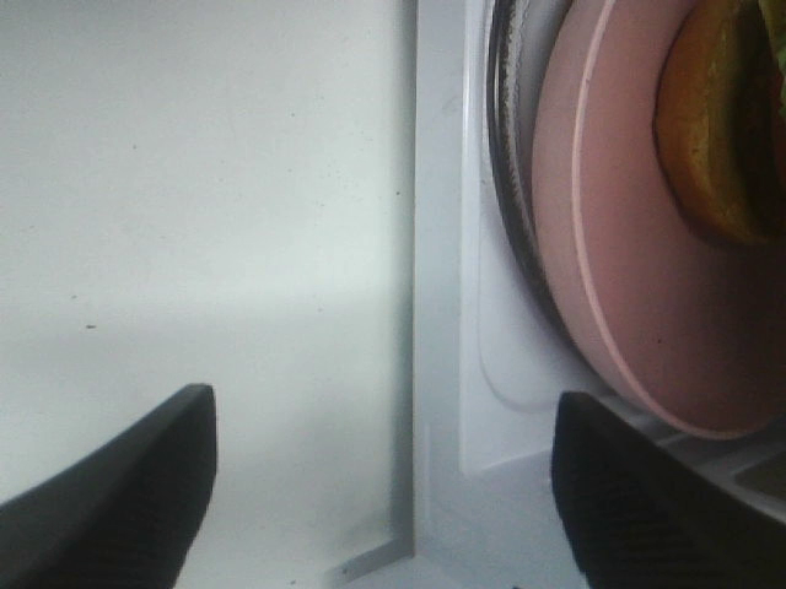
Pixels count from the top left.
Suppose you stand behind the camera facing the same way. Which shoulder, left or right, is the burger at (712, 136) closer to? Right.
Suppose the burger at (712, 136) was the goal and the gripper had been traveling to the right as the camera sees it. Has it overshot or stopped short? Stopped short.
